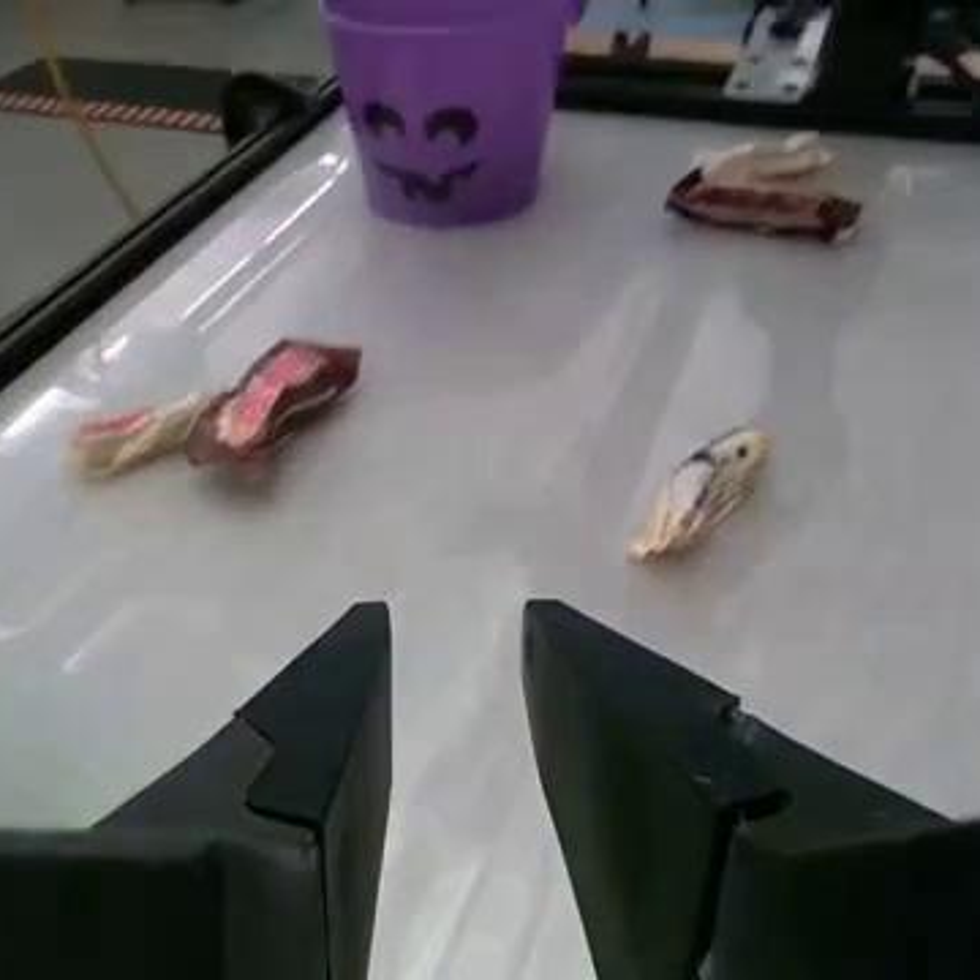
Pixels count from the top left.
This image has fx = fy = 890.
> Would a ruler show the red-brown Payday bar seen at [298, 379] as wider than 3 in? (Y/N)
N
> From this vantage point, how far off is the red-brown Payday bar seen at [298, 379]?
39.9 cm
